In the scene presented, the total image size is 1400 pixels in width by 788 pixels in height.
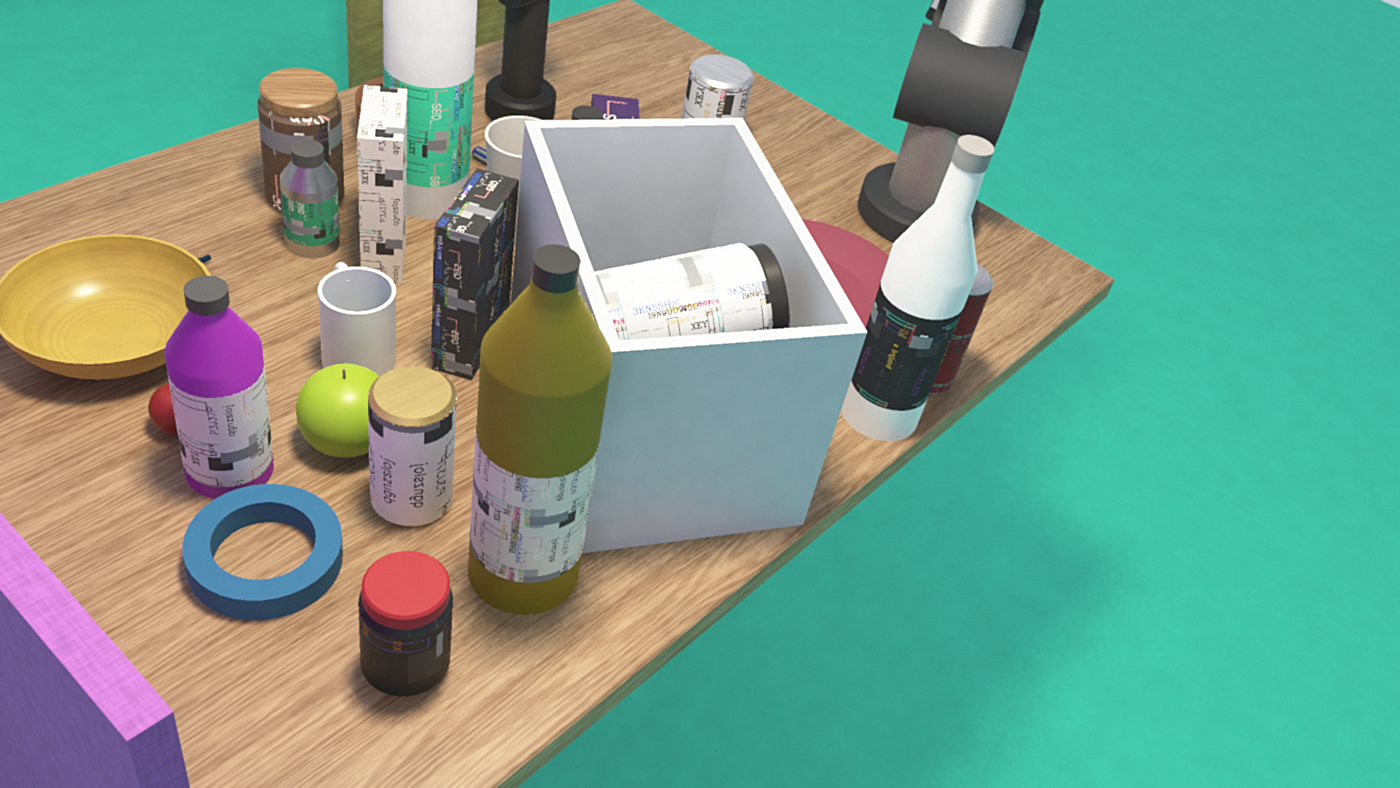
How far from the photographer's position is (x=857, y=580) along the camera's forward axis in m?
2.14

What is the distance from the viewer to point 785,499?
3.413 feet

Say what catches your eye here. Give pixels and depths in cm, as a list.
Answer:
- mug (358, 329): 106.6 cm

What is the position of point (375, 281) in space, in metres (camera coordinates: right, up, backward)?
(-0.290, 0.100, -1.105)

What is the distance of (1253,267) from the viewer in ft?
10.18

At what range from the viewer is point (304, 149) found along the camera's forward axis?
1168mm

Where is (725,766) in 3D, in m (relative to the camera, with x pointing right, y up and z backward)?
(0.038, -0.551, -1.833)

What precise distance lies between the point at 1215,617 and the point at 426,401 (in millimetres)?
1748

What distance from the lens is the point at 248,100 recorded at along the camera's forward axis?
9.550 feet

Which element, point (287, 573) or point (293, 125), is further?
point (293, 125)

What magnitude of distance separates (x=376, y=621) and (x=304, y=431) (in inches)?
9.43

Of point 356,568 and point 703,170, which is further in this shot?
point 703,170

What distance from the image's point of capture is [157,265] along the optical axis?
3.730ft

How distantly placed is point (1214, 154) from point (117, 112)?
2.87 meters

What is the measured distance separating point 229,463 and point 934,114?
0.79 m

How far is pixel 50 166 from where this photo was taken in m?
2.61

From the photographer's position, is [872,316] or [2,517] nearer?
[2,517]

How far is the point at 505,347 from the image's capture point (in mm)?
801
